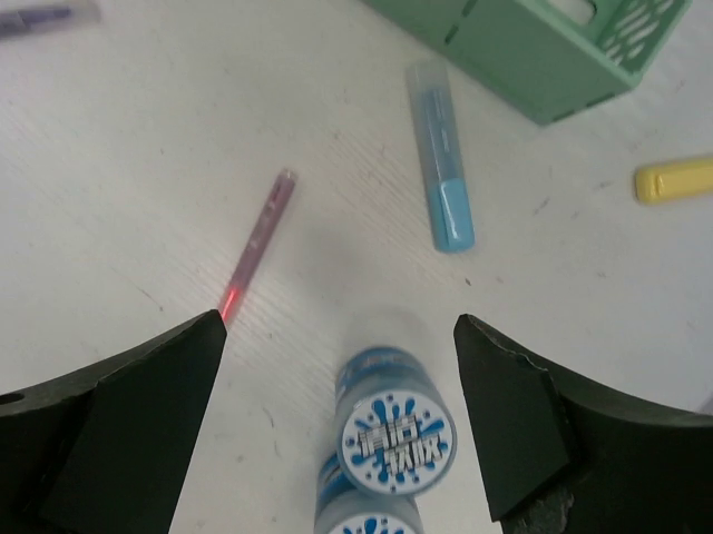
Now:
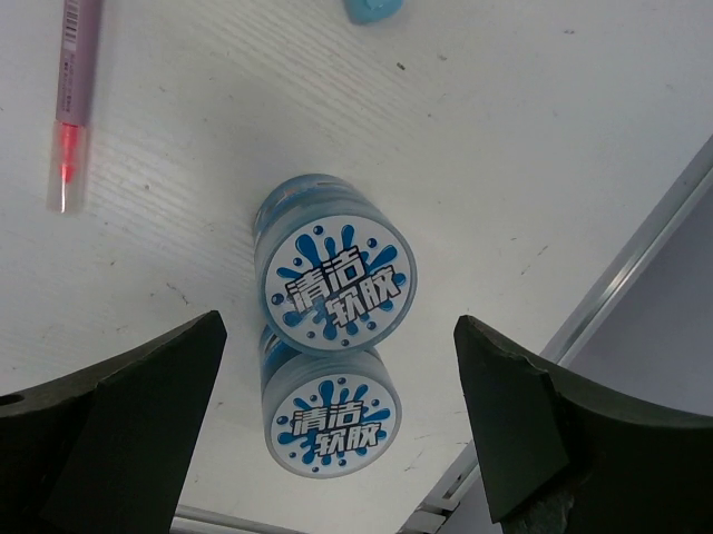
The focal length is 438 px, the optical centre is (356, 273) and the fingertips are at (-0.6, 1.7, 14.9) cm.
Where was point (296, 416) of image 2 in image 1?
out of view
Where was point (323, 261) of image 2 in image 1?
[388, 422]
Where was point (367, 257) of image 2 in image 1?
[421, 425]
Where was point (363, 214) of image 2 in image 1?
[423, 391]
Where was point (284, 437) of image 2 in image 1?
out of view
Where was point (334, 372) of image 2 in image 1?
[380, 512]
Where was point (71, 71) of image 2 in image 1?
[248, 257]
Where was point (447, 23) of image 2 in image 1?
[505, 259]
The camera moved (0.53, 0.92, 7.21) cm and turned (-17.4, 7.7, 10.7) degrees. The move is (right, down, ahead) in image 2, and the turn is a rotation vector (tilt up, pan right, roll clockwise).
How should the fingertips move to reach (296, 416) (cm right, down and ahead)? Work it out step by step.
Match in image 1: out of view, so can't triangulate
Estimated depth ≈ 19.2 cm
Right of the camera = (x − centre x) × depth / focal length = (296 − 356) × 19.2 / 438 = -2.6 cm
Down from the camera = (y − centre y) × depth / focal length = (416 − 273) × 19.2 / 438 = 6.3 cm
From the fingertips = (right, down, depth) − fingertips = (-2.6, 6.3, 19.2) − (-0.6, 1.7, 14.9) = (-2.0, 4.6, 4.3) cm
Between the fingers? no
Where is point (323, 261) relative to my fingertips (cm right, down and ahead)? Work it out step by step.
Match in image 1: (388, 422)
Lens distortion: small
Corrected for the turn = (388, 422) rotated by (17.4, -7.7, -10.7) degrees = (342, 281)
Parallax in y = 281 − 261 = 20 px
Pixels from centre = 281 − 273 = 8 px
Depth = (focal length × move down − pixels from centre × move ahead) / parallax = (438 × 0.92 − 8 × 7.21) / 20 = (402.96 − 57.68) / 20 = 345.28 / 20 = 17.3 cm
Right of the camera = (x − centre x) × depth / focal length = (323 − 356) × 17.3 / 438 = -1.3 cm
Down from the camera = (y − centre y) × depth / focal length = (261 − 273) × 17.3 / 438 = -0.5 cm
From the fingertips = (right, down, depth) − fingertips = (-1.3, -0.5, 17.3) − (-0.6, 1.7, 14.9) = (-0.7, -2.2, 2.4) cm
Between the fingers? no
